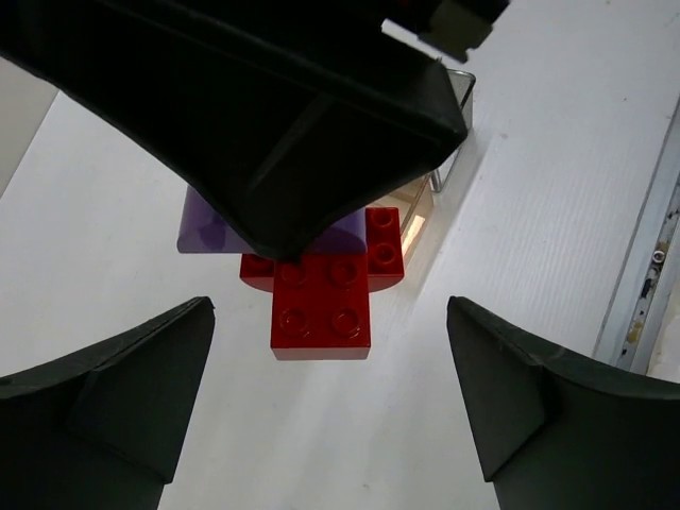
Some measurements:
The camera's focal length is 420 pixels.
Query: In the camera's view, should the gripper head right or left to get from the purple lego located at 206,233 to the red lego located at 320,310?
[1] right
[2] left
Result: 1
Query: Trimming the image from the top edge downward, which of the purple lego located at 206,233 or the red lego located at 320,310 stays visible longer?
[1] the purple lego
[2] the red lego
Result: 2
Query: Which way, left or right, should the view swing so the shot moves off the red lego located at 320,310 and onto the purple lego located at 206,233?
[1] left
[2] right
Result: 1
Query: With image rows numbered from the top starting at zero, is the row number of the red lego located at 320,310 smaller than that of the purple lego located at 206,233?
[1] no
[2] yes
Result: 1
